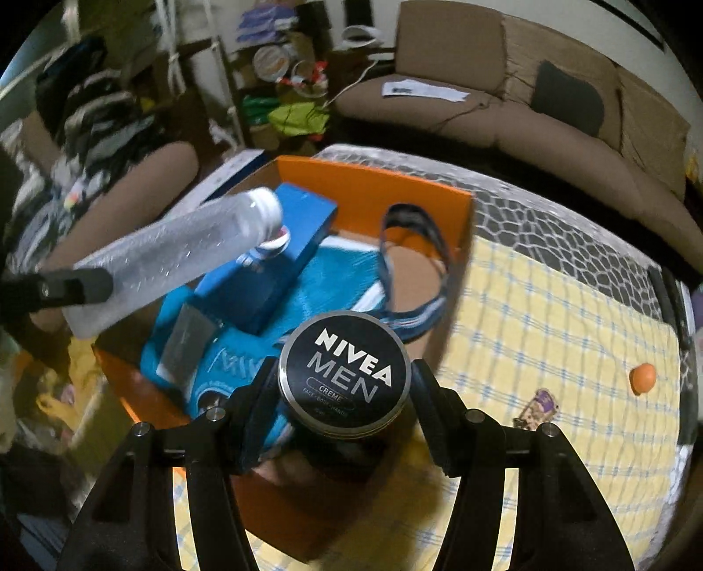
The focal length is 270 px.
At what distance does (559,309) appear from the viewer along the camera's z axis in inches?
9.58

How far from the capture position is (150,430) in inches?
2.39

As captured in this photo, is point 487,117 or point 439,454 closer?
point 439,454

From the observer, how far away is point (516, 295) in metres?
0.260

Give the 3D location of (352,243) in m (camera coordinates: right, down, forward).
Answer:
(0.007, -0.048, 0.274)

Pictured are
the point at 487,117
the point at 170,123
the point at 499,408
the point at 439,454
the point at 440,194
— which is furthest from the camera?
the point at 487,117

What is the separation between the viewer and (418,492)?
0.162 metres

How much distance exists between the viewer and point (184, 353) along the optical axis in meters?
0.205

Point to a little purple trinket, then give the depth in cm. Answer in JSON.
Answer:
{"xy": [538, 406], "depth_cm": 18.4}

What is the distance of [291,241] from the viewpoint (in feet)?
0.872

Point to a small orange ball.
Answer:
[644,378]

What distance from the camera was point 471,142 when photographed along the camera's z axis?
722 mm

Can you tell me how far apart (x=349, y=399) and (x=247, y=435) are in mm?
44

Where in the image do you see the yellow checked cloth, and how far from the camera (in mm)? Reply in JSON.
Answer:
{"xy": [549, 308], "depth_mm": 246}

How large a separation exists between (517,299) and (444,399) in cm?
23.1

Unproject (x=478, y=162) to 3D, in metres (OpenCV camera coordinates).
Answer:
(0.461, -0.444, 0.775)

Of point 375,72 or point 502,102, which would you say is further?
point 375,72

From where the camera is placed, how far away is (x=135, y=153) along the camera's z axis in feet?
1.848

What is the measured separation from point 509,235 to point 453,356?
21.0 cm

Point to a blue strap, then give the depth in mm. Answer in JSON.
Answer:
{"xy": [422, 308], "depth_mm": 253}

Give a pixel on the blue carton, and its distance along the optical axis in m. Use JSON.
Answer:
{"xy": [281, 259], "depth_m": 0.258}

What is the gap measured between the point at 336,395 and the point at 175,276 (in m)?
0.106

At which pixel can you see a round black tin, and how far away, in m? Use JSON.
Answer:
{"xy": [345, 374], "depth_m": 0.109}
